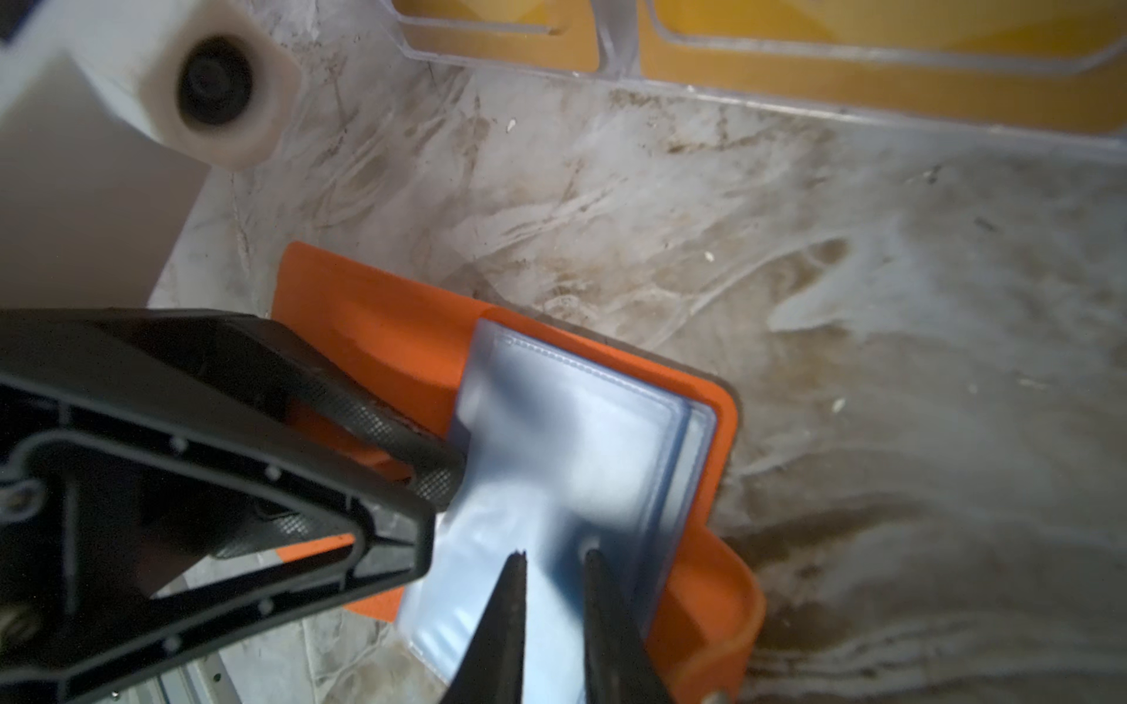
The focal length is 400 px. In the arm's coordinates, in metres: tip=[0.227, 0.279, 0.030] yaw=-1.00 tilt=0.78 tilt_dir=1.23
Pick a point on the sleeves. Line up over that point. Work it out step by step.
Sleeves: at (567, 439)
Spot straight below the gripper: (565, 564)
Offset right in the picture ≈ 0.001 m
Offset up in the picture ≈ 0.029 m
Picture right, in the arm's axes = (cos(yaw), sin(yaw)) = (cos(-1.00), sin(-1.00)) = (0.540, -0.841)
Picture up, in the arm's axes = (-sin(yaw), cos(yaw)) = (0.841, 0.540)
Move = offset right · picture right + offset up · picture up = 0.001 · (0.540, -0.841) + 0.029 · (0.841, 0.540) = (0.025, 0.015) m
Goal = tip + move = (0.227, 0.279) + (0.025, 0.015) = (0.252, 0.294) m
Length of the move = √(0.025² + 0.015²) = 0.029 m
Lined up before moving (within 0.02 m)? 0.029 ≥ 0.02, so no
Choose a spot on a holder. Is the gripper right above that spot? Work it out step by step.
Holder: at (397, 341)
Spot straight below the gripper: (565, 564)
Offset right in the picture ≈ -0.054 m
Offset up in the picture ≈ 0.056 m
Picture right, in the arm's axes = (cos(yaw), sin(yaw)) = (cos(-1.00), sin(-1.00)) = (0.540, -0.841)
Picture up, in the arm's axes = (-sin(yaw), cos(yaw)) = (0.841, 0.540)
Move = offset right · picture right + offset up · picture up = -0.054 · (0.540, -0.841) + 0.056 · (0.841, 0.540) = (0.018, 0.076) m
Goal = tip + move = (0.227, 0.279) + (0.018, 0.076) = (0.245, 0.355) m
Length of the move = √(0.018² + 0.076²) = 0.078 m
Lined up (within 0.02 m)? 0.078 ≥ 0.02, so no
